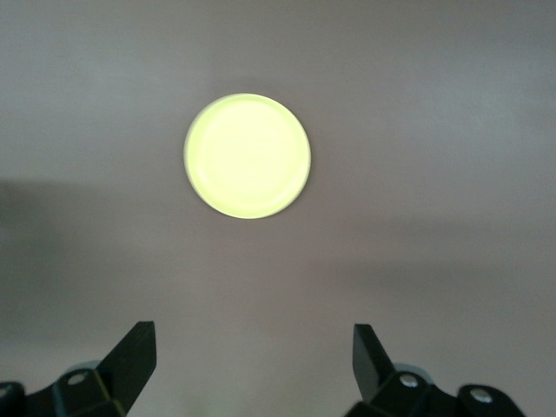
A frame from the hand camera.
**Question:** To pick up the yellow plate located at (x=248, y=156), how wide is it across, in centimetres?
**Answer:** Around 19.1 cm, I'd say.

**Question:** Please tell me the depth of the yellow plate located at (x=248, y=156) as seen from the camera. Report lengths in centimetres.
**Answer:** Approximately 51.5 cm.

